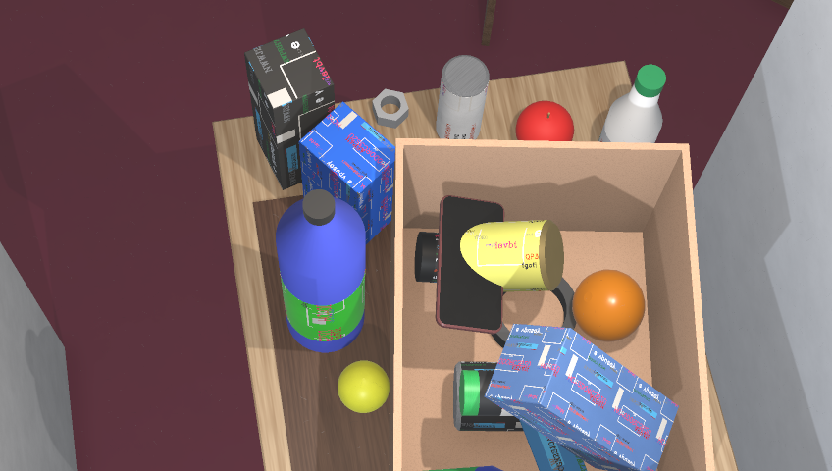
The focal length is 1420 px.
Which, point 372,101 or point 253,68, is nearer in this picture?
point 253,68

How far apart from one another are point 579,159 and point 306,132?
0.993ft

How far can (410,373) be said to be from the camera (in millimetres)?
1576

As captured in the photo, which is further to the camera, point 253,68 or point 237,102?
point 237,102

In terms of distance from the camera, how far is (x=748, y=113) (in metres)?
1.92

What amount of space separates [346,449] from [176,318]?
891 millimetres

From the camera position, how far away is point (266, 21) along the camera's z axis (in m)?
2.59

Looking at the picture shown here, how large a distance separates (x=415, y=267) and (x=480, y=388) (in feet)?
0.75

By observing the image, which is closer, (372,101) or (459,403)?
(459,403)

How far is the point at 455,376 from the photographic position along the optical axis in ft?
5.00

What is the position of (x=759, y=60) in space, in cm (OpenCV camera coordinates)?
(62.9, -32.0, 260.1)

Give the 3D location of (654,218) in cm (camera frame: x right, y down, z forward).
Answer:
(26.6, -1.9, 158.3)

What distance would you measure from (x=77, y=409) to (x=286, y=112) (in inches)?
39.31

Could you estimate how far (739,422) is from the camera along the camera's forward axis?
2.17m

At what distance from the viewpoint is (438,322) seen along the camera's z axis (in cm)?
144.7

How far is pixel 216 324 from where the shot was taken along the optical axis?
2366 mm

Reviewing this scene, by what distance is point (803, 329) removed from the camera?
1.85 metres
